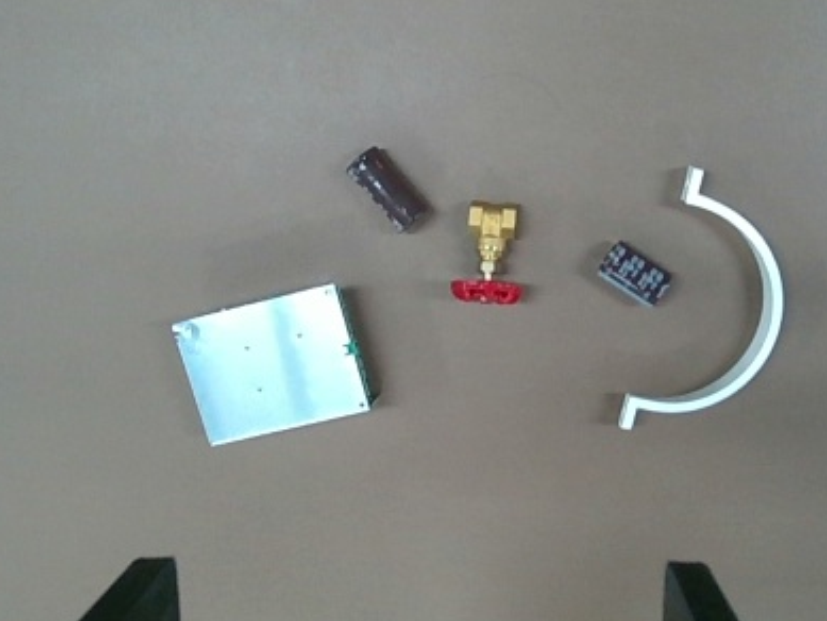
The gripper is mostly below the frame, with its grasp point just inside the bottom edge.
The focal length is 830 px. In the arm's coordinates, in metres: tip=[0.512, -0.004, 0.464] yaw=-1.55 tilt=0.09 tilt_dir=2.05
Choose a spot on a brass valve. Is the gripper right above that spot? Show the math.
Brass valve: pixel (490, 252)
Spot straight below the gripper: (505, 305)
Offset right in the image ≈ -0.011 m
Offset up in the image ≈ 0.038 m
Image right, in the arm's axes = (cos(yaw), sin(yaw)) = (cos(-1.55), sin(-1.55)) = (0.021, -1.000)
Image up, in the arm's axes = (-sin(yaw), cos(yaw)) = (1.000, 0.021)
Move = offset right · image right + offset up · image up = -0.011 · (0.021, -1.000) + 0.038 · (1.000, 0.021) = (0.038, 0.012) m
Target = tip + move = (0.512, -0.004) + (0.038, 0.012) = (0.550, 0.008) m
Length of the move = √(0.038² + 0.012²) = 0.040 m
Lined up (within 0.02 m)? 0.040 ≥ 0.02, so no
